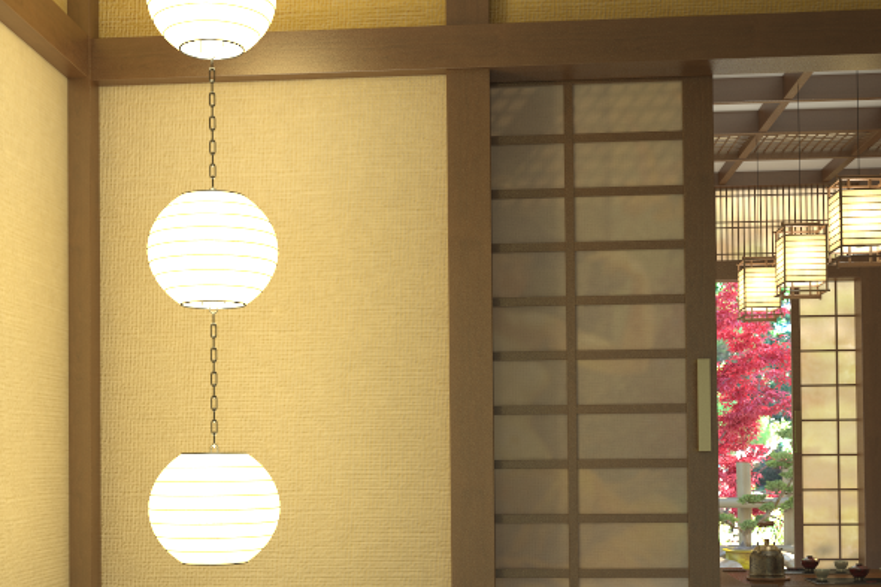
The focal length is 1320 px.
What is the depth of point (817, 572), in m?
7.107
